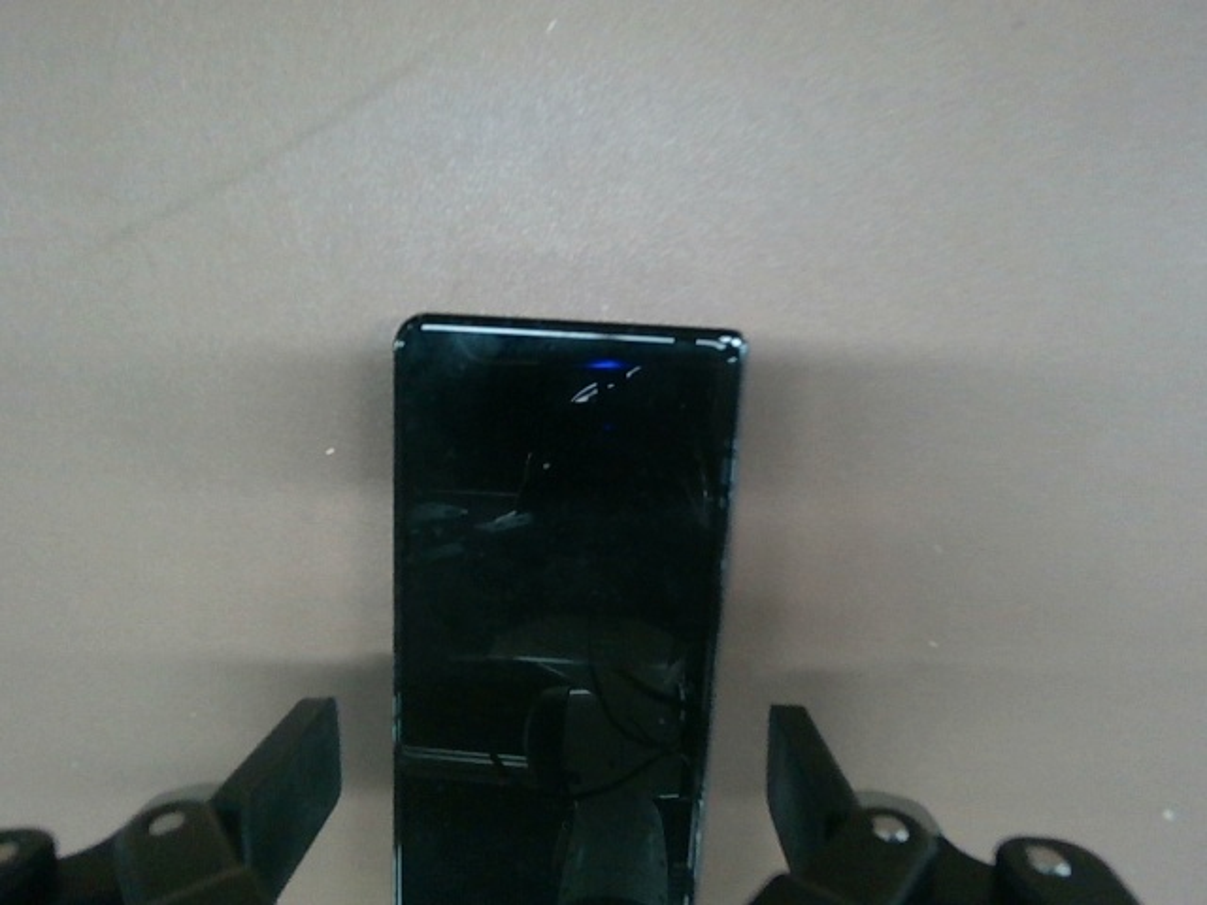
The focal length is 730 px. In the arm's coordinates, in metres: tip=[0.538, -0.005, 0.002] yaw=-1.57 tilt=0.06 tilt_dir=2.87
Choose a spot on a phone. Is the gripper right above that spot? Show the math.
Phone: at (562, 447)
Going straight down, the gripper lands at: (560, 721)
Gap right in the picture ≈ 0.003 m
Gap up in the picture ≈ 0.063 m
Picture right, in the arm's axes = (cos(yaw), sin(yaw)) = (cos(-1.57), sin(-1.57)) = (0.001, -1.000)
Picture up, in the arm's axes = (-sin(yaw), cos(yaw)) = (1.000, 0.001)
Move = gap right · picture right + gap up · picture up = 0.003 · (0.001, -1.000) + 0.063 · (1.000, 0.001) = (0.063, -0.003) m
Target = tip + move = (0.538, -0.005) + (0.063, -0.003) = (0.601, -0.008) m
Distance to move = √(0.063² + (-0.003)²) = 0.063 m
Lined up (within 0.02 m)? 0.063 ≥ 0.02, so no
